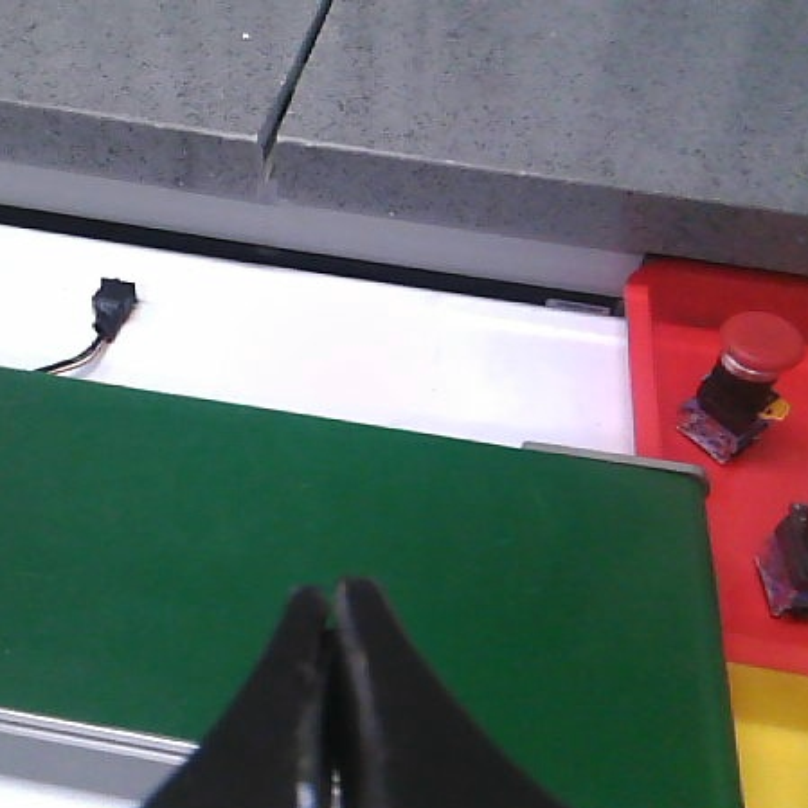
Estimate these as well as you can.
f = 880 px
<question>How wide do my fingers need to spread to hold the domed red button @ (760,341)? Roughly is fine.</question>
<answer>4 centimeters</answer>
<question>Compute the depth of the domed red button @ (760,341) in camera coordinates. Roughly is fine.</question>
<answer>42 centimeters</answer>
